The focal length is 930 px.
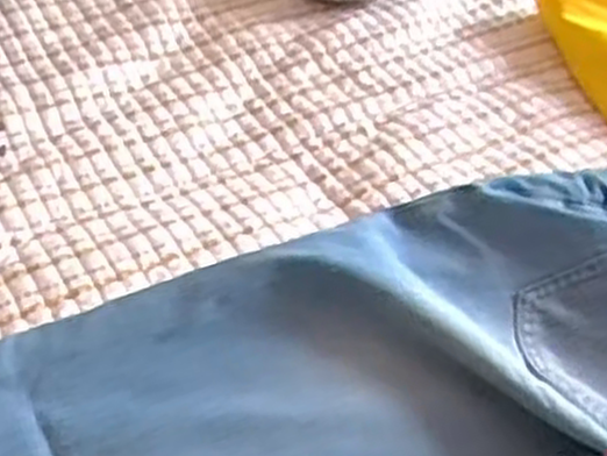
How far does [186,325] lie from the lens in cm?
48.8

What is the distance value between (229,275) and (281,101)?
8.46 inches

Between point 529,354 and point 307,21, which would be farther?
point 307,21

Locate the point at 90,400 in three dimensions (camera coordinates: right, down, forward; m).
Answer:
(-0.107, 0.086, 0.456)

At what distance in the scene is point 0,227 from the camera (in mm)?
544

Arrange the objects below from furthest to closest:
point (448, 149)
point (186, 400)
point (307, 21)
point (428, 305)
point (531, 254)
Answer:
point (307, 21)
point (448, 149)
point (531, 254)
point (428, 305)
point (186, 400)

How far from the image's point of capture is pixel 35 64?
667 mm

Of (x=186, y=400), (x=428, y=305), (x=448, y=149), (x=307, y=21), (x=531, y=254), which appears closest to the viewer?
(x=186, y=400)

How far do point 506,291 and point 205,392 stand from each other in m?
0.195

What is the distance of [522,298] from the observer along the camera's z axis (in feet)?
1.818

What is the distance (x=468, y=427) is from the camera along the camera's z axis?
1.596 ft

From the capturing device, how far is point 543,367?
0.524 m

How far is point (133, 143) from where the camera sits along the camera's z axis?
627mm

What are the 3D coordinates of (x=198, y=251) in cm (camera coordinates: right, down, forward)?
(-6.2, 1.4, 54.4)

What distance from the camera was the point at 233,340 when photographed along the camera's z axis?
484 millimetres

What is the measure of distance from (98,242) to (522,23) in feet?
1.401

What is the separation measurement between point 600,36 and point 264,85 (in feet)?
0.835

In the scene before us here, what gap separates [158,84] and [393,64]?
0.182 m

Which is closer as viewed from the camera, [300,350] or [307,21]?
[300,350]

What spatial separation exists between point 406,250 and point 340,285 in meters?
0.065

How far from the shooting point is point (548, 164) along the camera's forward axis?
647mm

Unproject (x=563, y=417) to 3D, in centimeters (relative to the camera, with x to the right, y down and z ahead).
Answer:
(13.3, 9.8, 49.0)
